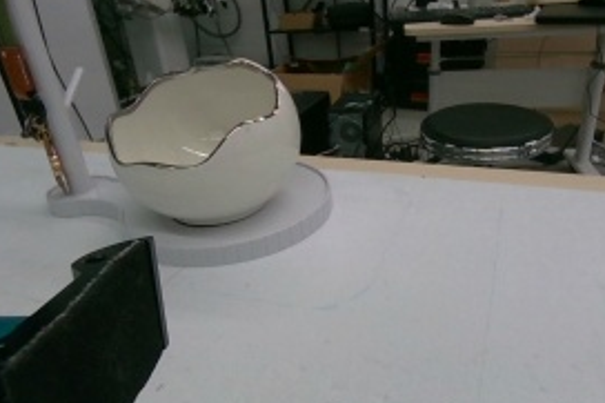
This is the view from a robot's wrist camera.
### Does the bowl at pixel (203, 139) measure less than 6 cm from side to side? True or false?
False.

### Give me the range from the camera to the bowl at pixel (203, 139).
Approximately 38.9 cm.

